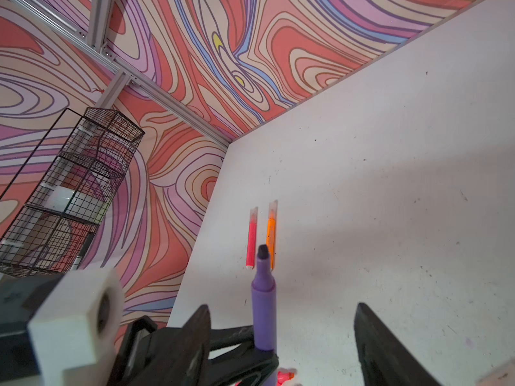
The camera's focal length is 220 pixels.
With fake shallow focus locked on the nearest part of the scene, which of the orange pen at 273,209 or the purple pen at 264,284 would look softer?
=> the orange pen
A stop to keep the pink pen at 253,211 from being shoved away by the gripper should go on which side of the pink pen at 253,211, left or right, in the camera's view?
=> left
